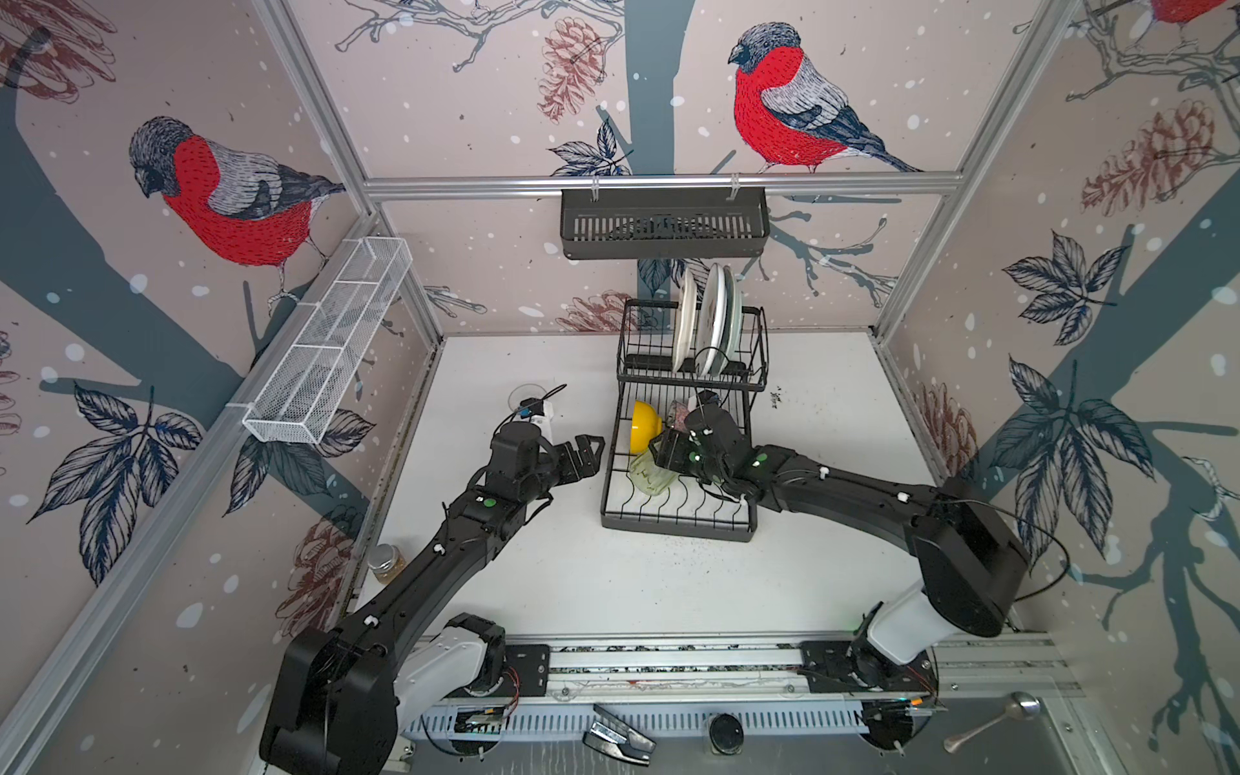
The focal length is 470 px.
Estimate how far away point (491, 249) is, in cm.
108.8
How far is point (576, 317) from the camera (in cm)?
124.3
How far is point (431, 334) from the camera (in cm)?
124.0
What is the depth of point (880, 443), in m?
1.034
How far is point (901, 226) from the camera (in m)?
1.042
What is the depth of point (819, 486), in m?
0.563
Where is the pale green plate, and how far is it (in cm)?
(733, 299), 75.4 cm
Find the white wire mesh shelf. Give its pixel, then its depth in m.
(336, 331), 0.811 m
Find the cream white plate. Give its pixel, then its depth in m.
(685, 320), 0.758 m
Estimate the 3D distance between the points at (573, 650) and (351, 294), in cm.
74.7
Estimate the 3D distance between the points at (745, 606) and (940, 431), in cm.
60.4
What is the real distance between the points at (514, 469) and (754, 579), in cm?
49.8
